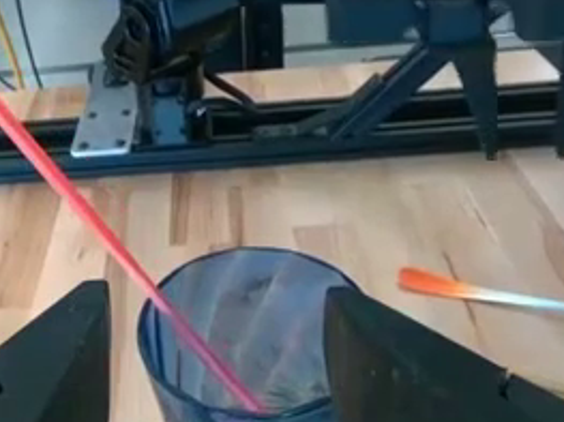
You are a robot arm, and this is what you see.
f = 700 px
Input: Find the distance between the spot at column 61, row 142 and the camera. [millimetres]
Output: About 580 mm.
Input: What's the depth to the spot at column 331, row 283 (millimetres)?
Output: About 289 mm.
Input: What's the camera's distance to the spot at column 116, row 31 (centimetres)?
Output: About 50.0 cm.
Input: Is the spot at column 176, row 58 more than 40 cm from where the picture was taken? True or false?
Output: True.
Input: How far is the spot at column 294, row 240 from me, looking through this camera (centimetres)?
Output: About 49.0 cm.
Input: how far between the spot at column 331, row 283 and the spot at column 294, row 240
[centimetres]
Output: About 20.1 cm.
